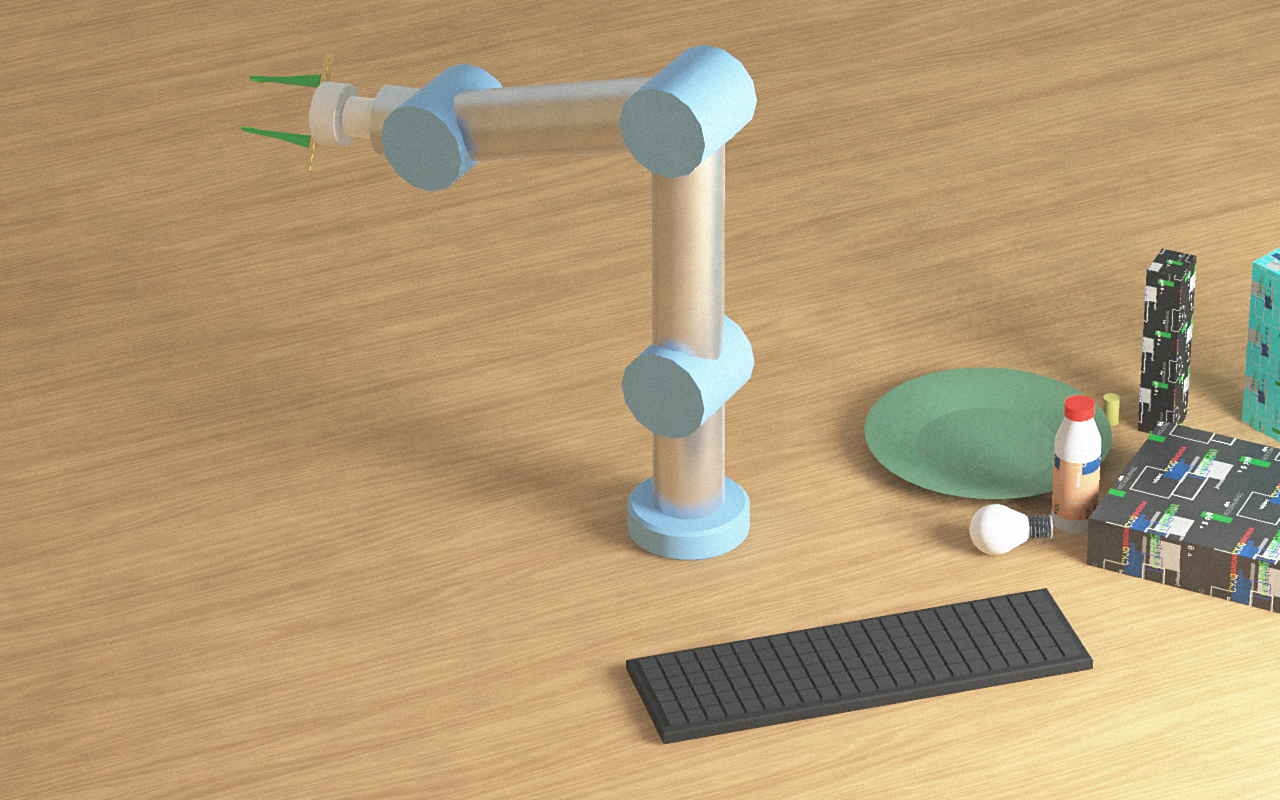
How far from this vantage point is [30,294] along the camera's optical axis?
528.5 cm

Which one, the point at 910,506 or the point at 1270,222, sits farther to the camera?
the point at 1270,222

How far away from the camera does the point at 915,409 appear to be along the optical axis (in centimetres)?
504.7

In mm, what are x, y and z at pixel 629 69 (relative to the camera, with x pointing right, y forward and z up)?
(-13, 5723, 394)

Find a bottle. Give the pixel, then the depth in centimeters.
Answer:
[1076,466], 482.2 centimeters

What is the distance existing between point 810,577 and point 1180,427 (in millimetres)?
431

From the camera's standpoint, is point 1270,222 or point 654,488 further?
point 1270,222

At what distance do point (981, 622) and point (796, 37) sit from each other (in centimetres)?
127.6

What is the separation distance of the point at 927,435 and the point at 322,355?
0.67 metres

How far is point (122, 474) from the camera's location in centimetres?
497.1

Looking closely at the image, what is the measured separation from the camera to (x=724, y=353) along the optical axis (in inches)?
187.17

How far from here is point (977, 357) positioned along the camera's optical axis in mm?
5156

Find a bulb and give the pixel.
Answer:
(1006, 528)

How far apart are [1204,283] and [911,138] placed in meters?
0.46

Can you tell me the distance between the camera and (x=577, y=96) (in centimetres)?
467.3

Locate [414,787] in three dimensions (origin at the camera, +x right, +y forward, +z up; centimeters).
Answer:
(-21.2, 450.4, -36.4)

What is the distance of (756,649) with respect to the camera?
15.299 feet

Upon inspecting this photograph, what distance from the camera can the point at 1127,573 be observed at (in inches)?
188.81

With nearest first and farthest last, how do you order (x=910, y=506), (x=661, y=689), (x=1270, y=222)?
(x=661, y=689)
(x=910, y=506)
(x=1270, y=222)
